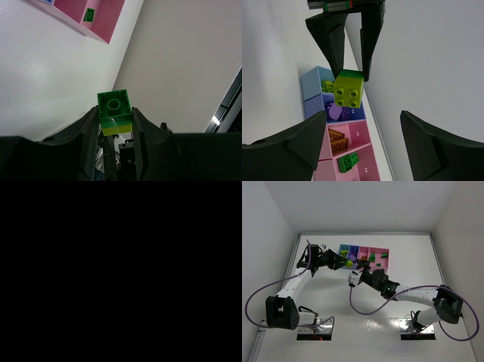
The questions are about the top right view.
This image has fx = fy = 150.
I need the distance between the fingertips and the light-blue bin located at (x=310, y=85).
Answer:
It measures 10.7 in.
